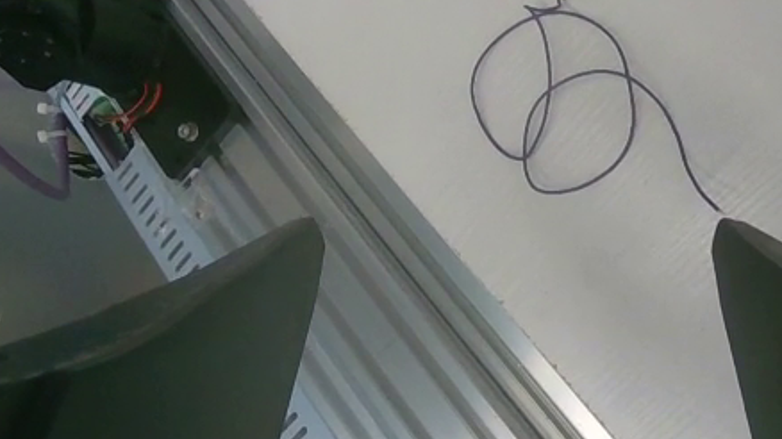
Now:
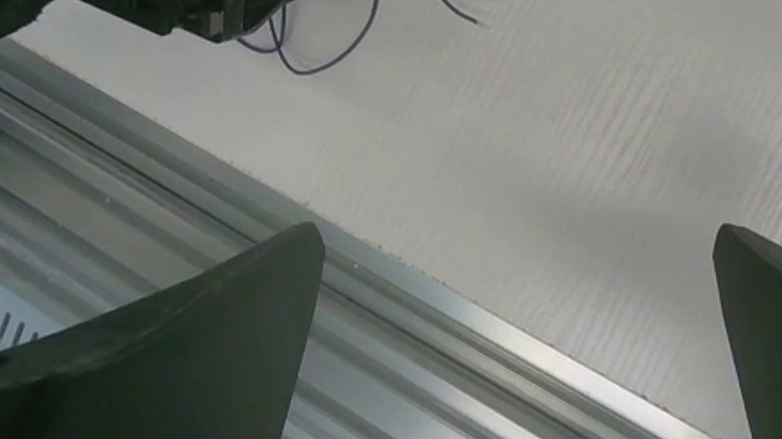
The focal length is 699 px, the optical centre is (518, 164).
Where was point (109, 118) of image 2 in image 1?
[353, 159]
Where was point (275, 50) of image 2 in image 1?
[521, 160]
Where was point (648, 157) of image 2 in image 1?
out of view
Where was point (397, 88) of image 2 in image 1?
[618, 235]
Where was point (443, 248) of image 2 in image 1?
[611, 394]
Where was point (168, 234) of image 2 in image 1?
[368, 278]
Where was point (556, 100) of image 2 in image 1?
hidden
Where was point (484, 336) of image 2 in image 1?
out of view
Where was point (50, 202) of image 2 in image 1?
[279, 209]
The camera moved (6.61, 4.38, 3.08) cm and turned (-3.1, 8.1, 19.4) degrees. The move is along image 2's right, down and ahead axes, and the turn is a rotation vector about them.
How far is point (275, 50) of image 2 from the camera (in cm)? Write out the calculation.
Match in image 1: (521, 160)
Lens distortion: small
With the camera's turn undone = (521, 160) rotated by (3.1, -8.1, -19.4) degrees = (415, 139)
Parallax in x = 415 - 275 = 140 px
Pixels from centre = 415 - 518 = -103 px
Depth = (focal length · move right - pixels from centre · move ahead) / parallax = (699 · 6.61 - (-103) · 3.08) / 140 = (4620.39 - (-317.24)) / 140 = 4937.63 / 140 = 35.3 cm
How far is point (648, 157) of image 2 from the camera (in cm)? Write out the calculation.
Match in image 1: out of view, so can't triangulate
Depth by eye ≈ 31.0 cm
